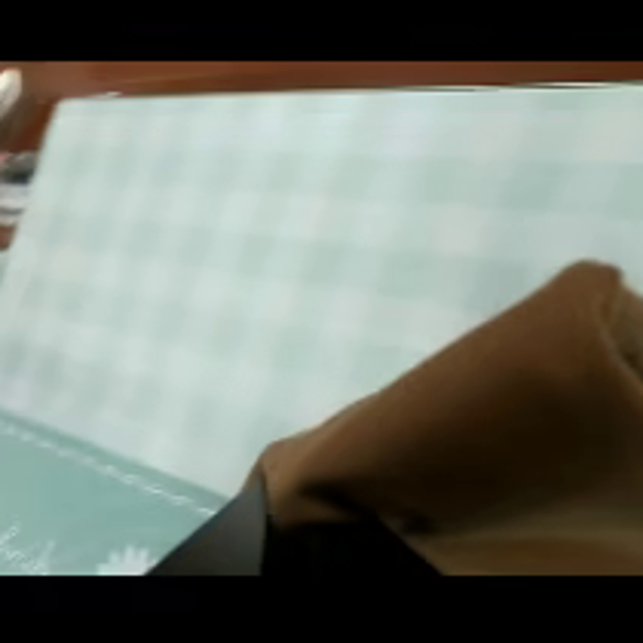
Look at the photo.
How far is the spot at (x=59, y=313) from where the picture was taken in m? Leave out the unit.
0.794

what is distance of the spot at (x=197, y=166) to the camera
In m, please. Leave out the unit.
0.740

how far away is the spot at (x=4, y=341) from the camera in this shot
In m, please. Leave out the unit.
0.834

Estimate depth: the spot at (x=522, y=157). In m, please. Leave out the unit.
0.561

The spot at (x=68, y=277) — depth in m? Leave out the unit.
0.801

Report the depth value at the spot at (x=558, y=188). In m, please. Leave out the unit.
0.540

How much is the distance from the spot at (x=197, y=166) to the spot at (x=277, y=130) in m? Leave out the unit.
0.100

